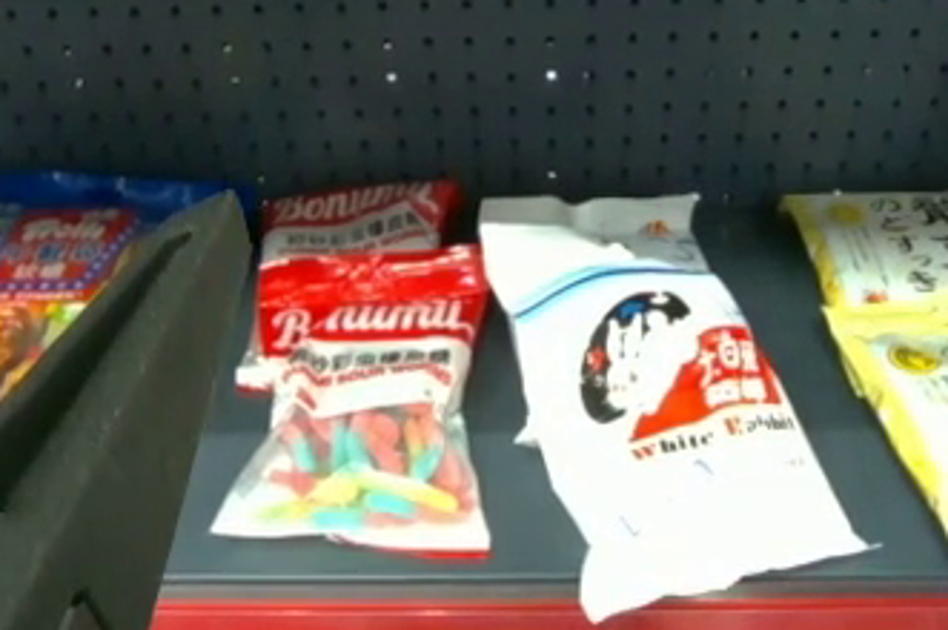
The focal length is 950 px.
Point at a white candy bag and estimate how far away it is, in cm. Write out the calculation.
Pixel: (685, 473)
Endpoints: (528, 424), (756, 348)
Size in pixels = √((756 - 528)² + (424 - 348)²) = 240 px
Physical size ≈ 12.1 cm
Depth = focal length × physical size / size in pixels = 950 × 12.1 / 240 = 47.9 cm
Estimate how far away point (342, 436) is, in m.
0.48
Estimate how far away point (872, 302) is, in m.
0.56
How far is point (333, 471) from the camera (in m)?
0.47
